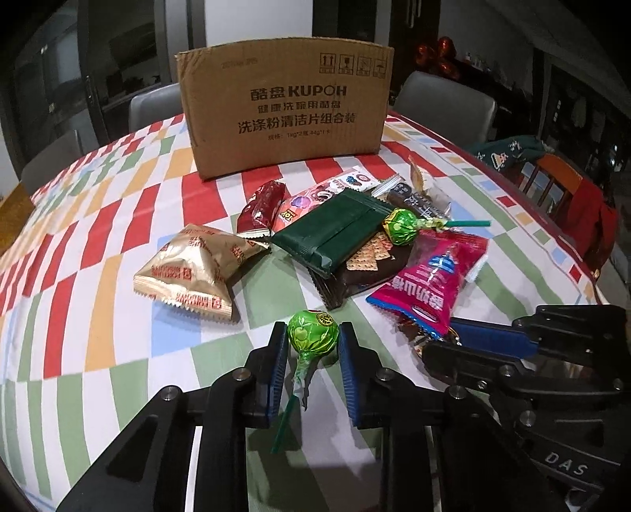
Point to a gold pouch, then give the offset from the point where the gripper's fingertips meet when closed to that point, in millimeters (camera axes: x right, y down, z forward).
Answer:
[189, 271], offset (-69, -33, -7)

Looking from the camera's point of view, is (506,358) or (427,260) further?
(427,260)

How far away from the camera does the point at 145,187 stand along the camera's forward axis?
0.24 metres

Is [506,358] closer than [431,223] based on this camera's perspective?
Yes

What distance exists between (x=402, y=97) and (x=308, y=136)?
0.74m

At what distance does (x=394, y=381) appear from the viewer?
7.3cm

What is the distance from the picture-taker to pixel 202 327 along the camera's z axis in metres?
0.14

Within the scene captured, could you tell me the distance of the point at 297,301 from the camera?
15.1cm

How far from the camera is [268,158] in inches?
9.85

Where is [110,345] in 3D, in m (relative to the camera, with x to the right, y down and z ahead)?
(-0.143, 0.055, 0.120)

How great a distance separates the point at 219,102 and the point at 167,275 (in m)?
0.17

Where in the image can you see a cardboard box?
[286,110]

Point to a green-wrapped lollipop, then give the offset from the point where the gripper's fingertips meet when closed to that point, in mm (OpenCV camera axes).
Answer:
[313,334], offset (1, -4, -22)

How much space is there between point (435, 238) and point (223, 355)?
14.4cm

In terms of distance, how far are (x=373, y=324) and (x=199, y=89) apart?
0.25m

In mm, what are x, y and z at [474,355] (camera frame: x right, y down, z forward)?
(72, 39, 85)

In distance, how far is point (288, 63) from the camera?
0.557 ft

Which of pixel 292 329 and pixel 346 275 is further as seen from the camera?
pixel 346 275

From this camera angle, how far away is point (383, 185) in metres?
0.19

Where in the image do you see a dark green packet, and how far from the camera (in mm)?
(335,232), 153 mm

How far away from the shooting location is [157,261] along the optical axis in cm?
12.2

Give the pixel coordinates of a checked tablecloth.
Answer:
(98, 244)
